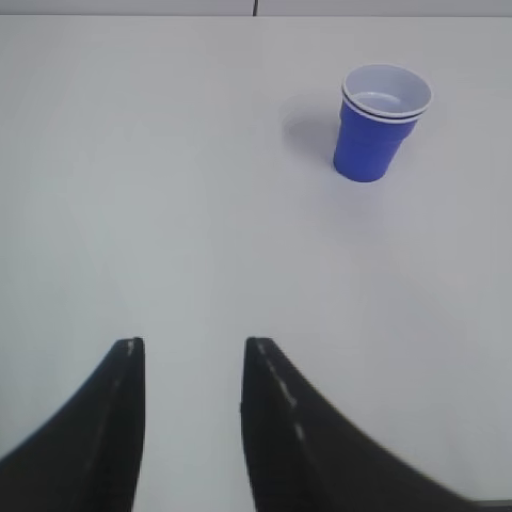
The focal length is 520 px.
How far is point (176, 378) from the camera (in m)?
0.372
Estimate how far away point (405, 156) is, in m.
0.523
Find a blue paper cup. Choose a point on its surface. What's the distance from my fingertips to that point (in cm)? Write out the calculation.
Where the fingertips would meet: pixel (193, 376), depth ≈ 12.0 cm
Blue paper cup: pixel (386, 98), depth ≈ 47.4 cm
Forward = object depth - fingertip depth = 47.4 - 12.0 = 35.4 cm
Right of the fingertips ≈ 18.0 cm
Down from the fingertips ≈ -15.7 cm
Total distance = √(forward² + right² + down²) = √(35.4² + 18.0² + (-15.7)²) = 42.7 cm
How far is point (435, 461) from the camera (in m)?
0.341
